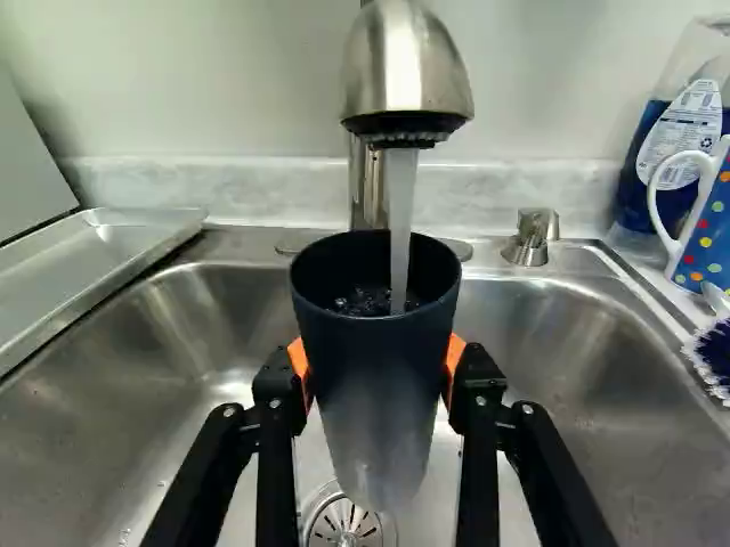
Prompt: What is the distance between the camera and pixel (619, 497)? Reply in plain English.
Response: Pixel (619, 497) lies at roughly 23.9 centimetres from the camera.

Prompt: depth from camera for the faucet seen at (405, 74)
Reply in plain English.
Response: The distance from the camera to the faucet seen at (405, 74) is 8.8 centimetres.

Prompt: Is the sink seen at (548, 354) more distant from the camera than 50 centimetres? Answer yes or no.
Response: no

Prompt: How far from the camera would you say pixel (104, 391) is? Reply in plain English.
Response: Pixel (104, 391) has a depth from the camera of 27.2 centimetres.

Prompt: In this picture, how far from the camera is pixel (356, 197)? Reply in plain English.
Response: Measured from the camera, pixel (356, 197) is 30.5 centimetres away.

